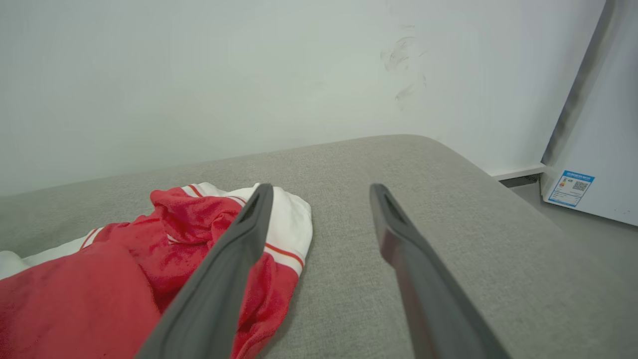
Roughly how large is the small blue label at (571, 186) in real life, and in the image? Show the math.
Actual size ≈ 10.1 cm
Opposite edges: (560, 204), (580, 173)
Apparent size = √((580 - 560)² + (204 - 173)²) = 37 px
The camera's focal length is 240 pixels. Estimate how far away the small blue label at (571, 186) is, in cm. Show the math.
Distance = focal length × actual size / apparent size = 240 × 10.1 / 37 = 65.5 cm
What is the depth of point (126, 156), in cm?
56.0
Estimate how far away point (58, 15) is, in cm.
40.8
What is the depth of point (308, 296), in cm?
19.3
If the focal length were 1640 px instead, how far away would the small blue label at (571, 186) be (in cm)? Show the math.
Distance = focal length × actual size / apparent size = 1640 × 10.1 / 37 = 447.7 cm
